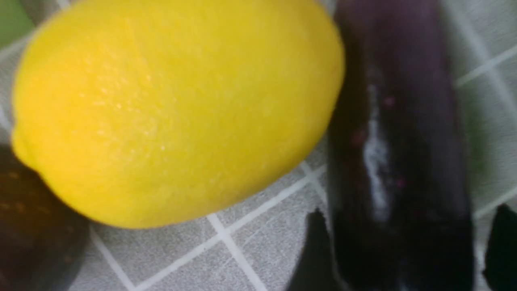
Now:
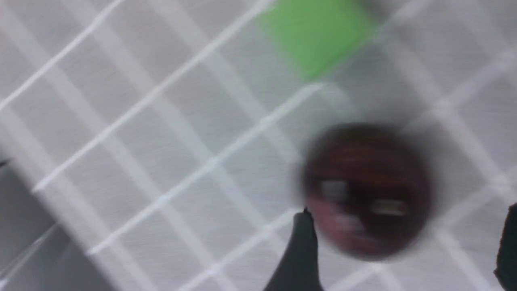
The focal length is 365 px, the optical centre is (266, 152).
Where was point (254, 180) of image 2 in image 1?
out of view
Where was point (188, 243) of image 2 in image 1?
out of view
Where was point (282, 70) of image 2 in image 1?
out of view
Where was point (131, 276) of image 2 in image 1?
out of view
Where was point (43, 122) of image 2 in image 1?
out of view
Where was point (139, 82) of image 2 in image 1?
out of view
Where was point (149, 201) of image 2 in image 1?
out of view
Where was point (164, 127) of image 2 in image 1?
out of view
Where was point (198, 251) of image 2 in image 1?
out of view
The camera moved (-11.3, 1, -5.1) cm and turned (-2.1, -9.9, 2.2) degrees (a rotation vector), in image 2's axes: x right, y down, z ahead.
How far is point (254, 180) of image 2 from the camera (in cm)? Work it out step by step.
Same point in image 1: out of view, so can't triangulate
Depth ≈ 20.2 cm
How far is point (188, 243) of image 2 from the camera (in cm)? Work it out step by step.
Same point in image 1: out of view, so can't triangulate
Depth ≈ 20.9 cm
